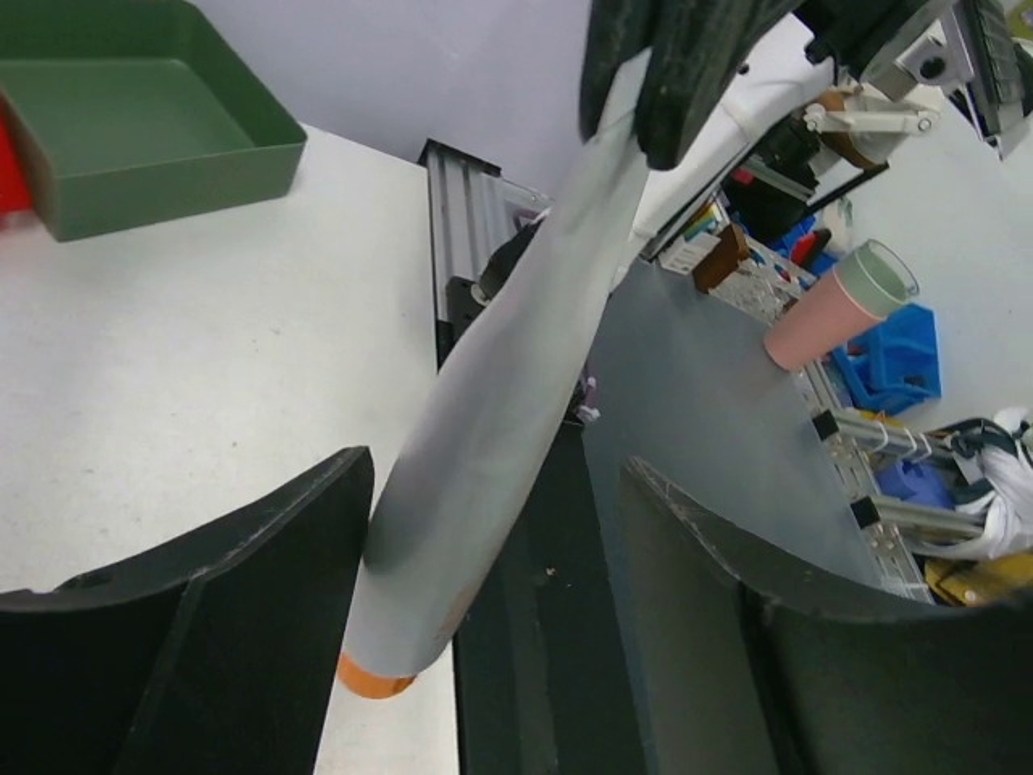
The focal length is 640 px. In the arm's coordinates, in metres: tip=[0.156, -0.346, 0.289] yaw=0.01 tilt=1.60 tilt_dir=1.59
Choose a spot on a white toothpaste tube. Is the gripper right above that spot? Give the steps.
White toothpaste tube: at (501, 404)
Going straight down, the gripper lands at: (264, 724)
Gap right in the picture ≈ -0.018 m (measured in the arm's xy plane; from this camera angle, the point appears right of the landing spot)
Gap up in the picture ≈ -0.018 m (measured in the arm's xy plane; from this camera angle, the point appears above the landing spot)
Picture right, in the arm's axes = (cos(yaw), sin(yaw)) = (cos(0.01), sin(0.01)) = (1.000, 0.010)
Picture up, in the arm's axes = (-sin(yaw), cos(yaw)) = (-0.010, 1.000)
Move = gap right × picture right + gap up × picture up = -0.018 × (1.000, 0.010) + (-0.018) × (-0.010, 1.000) = (-0.018, -0.018) m
Goal = tip + move = (0.156, -0.346) + (-0.018, -0.018) = (0.138, -0.364) m
Distance to move = √((-0.018)² + (-0.018)²) = 0.025 m
Lined up (within 0.02 m)? 0.025 ≥ 0.02, so no
